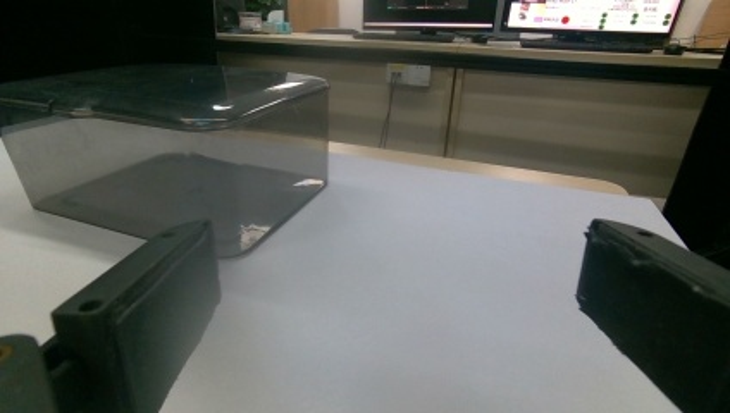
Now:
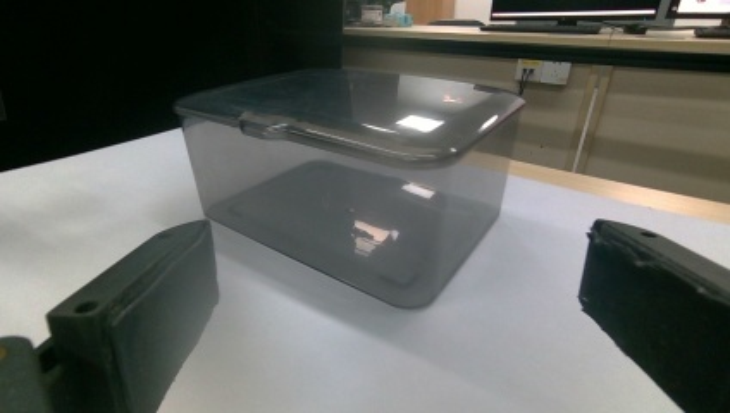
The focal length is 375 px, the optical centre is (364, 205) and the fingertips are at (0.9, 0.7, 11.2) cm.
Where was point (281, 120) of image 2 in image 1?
[87, 100]
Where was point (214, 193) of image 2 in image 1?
[44, 186]
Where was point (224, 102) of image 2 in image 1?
[36, 88]
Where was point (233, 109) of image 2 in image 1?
[43, 93]
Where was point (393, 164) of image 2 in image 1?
[187, 129]
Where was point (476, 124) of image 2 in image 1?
[270, 99]
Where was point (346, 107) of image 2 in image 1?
[161, 89]
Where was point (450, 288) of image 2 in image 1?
[269, 240]
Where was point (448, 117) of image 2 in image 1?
[246, 94]
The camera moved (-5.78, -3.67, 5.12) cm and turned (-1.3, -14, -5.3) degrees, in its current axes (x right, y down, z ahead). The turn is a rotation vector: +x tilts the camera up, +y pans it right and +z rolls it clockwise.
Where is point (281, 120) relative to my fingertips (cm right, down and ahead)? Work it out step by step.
Match in image 1: (87, 100)
Lens distortion: small
Corrected for the turn = (87, 100) rotated by (1.3, 14, 5.3) degrees = (217, 87)
Parallax in x = 217 - 281 = -64 px
Pixels from centre = 217 - 364 = -147 px
Depth = (focal length * move right - pixels from centre * move ahead) / parallax = (375 * (-5.78) - (-147) * 5.12) / (-64) = (-2167.5 - (-752.64)) / (-64) = -1414.86 / (-64) = 22.1 cm
Right of the camera = (x - centre x) * depth / focal length = (281 - 364) * 22.1 / 375 = -4.9 cm
Down from the camera = (y - centre y) * depth / focal length = (120 - 205) * 22.1 / 375 = -5.0 cm
Offset = (right, down, depth) - fingertips = (-4.9, -5.0, 22.1) - (0.9, 0.7, 11.2) = (-5.8, -5.7, 10.9) cm
Between the fingers? no
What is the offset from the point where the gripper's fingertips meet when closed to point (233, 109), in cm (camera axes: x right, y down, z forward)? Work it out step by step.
Match in image 1: (43, 93)
Lens distortion: small
Corrected for the turn = (43, 93) rotated by (1.3, 14, 5.3) degrees = (185, 80)
Parallax in x = 185 - 233 = -48 px
Pixels from centre = 185 - 364 = -179 px
Depth = (focal length * move right - pixels from centre * move ahead) / parallax = (375 * (-5.78) - (-179) * 5.12) / (-48) = (-2167.5 - (-916.48)) / (-48) = -1251.02 / (-48) = 26.1 cm
Right of the camera = (x - centre x) * depth / focal length = (233 - 364) * 26.1 / 375 = -9.1 cm
Down from the camera = (y - centre y) * depth / focal length = (109 - 205) * 26.1 / 375 = -6.7 cm
Offset = (right, down, depth) - fingertips = (-9.1, -6.7, 26.1) - (0.9, 0.7, 11.2) = (-10.0, -7.4, 14.9) cm
Between the fingers? no
